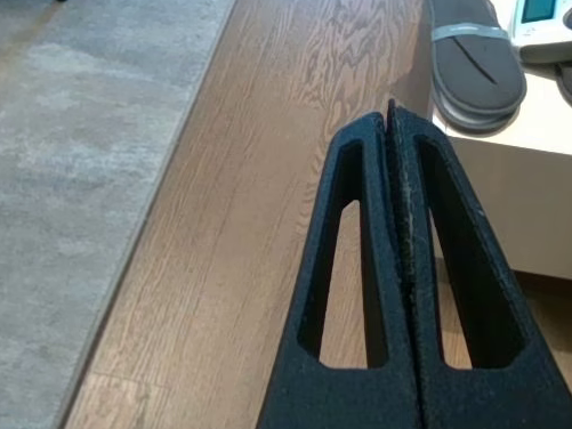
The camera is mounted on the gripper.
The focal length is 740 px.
Prompt: Estimate the camera's range to point x=225, y=27.
Response: about 1.6 m

Prompt: Find the depth of point x=99, y=61.
Response: about 1.6 m

Prompt: Length of the straight line joining point x=225, y=27 and point x=337, y=348?
Response: about 0.8 m

Prompt: How far away does point x=337, y=348 sit from the point where this was shot?
Response: about 1.2 m

Prompt: How far off is point x=147, y=305 from whoever took this picture?
Response: about 1.3 m

